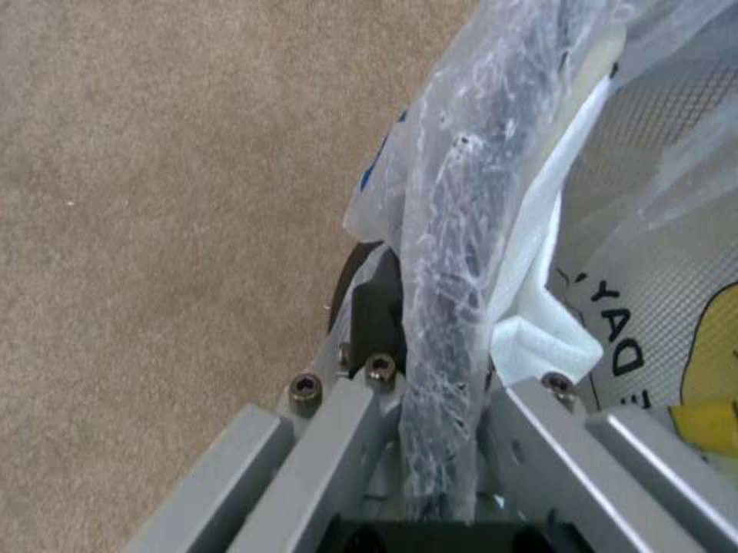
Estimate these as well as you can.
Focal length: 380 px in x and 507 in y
1. Which of the point at (304, 237) or the point at (351, 392) is the shorter distance from the camera? Use a full sentence.
In the comparison between the point at (304, 237) and the point at (351, 392), the closer to the camera is the point at (351, 392).
2. Looking at this photo, is the point at (257, 213) or the point at (555, 466) farther from where the picture was taken? Use a full sentence.
Given the point at (257, 213) and the point at (555, 466), the farther one from the lens is the point at (257, 213).
3. What's the 3D distance the point at (555, 466) to the point at (118, 127)? A rough figure will do. Use a full sentence.
The point at (118, 127) lies at a distance from the point at (555, 466) of about 44 cm.
4. How far is the point at (304, 237) to the point at (129, 424)? A rough figure will do. Use a full sentence.
The distance from the point at (304, 237) to the point at (129, 424) is 20 cm.
5. What's the as-the-crow-flies distance from the point at (257, 213) to the point at (117, 97)? A rough figure will do. Use a full sentence.
Measured point to point, the point at (257, 213) and the point at (117, 97) are 17 cm apart.
